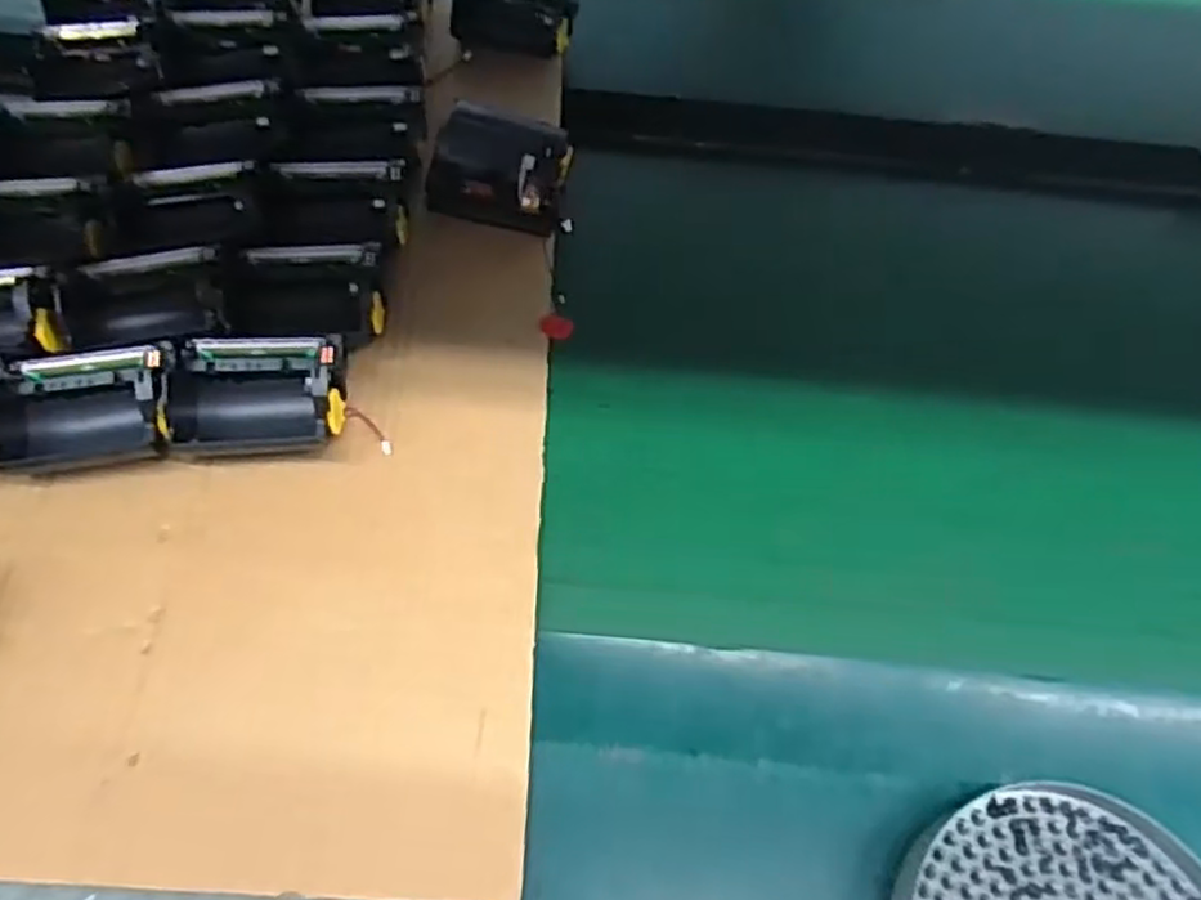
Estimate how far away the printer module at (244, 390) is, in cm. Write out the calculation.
Edges: (167, 398), (346, 396)
Actual size ≈ 7.9 cm
Size in pixels = √((346 − 167)² + (398 − 396)²) = 179 px
Focal length ≈ 920 px
Depth = focal length × actual size ÷ size in pixels = 920 × 7.9 ÷ 179 = 40.6 cm
